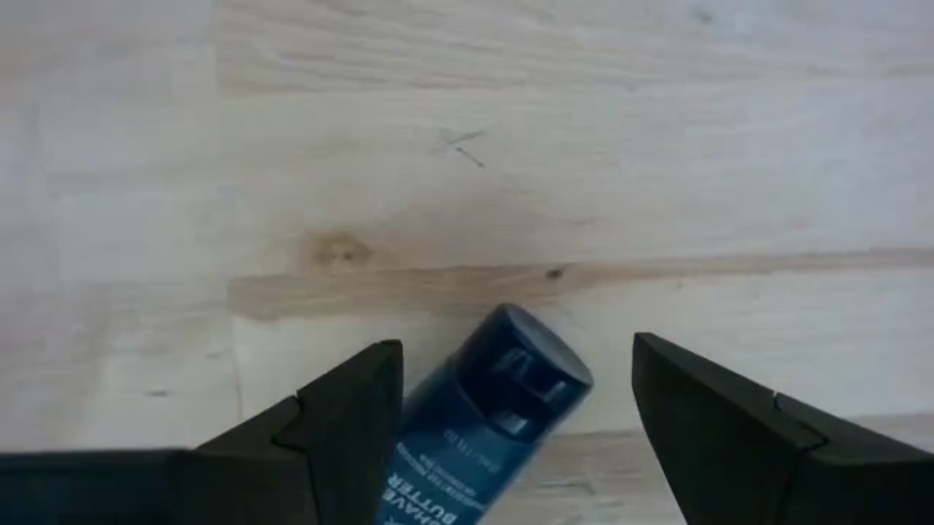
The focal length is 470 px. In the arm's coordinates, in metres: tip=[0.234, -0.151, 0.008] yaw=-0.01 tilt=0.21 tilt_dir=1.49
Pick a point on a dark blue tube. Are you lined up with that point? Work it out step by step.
Dark blue tube: at (482, 409)
Spot straight below the gripper: (514, 349)
Offset right in the image ~ -0.008 m
Offset up in the image ~ -0.010 m
Image right, in the arm's axes = (cos(yaw), sin(yaw)) = (cos(-0.01), sin(-0.01)) = (1.000, -0.010)
Image up, in the arm's axes = (-sin(yaw), cos(yaw)) = (0.010, 1.000)
Move = offset right * image right + offset up * image up = -0.008 * (1.000, -0.010) + (-0.010) * (0.010, 1.000) = (-0.008, -0.010) m
Goal = tip + move = (0.234, -0.151) + (-0.008, -0.010) = (0.226, -0.161) m
Distance to move = sqrt((-0.008)**2 + (-0.010)**2) = 0.013 m
Lined up (within 0.02 m)? 0.013 < 0.02, so yes
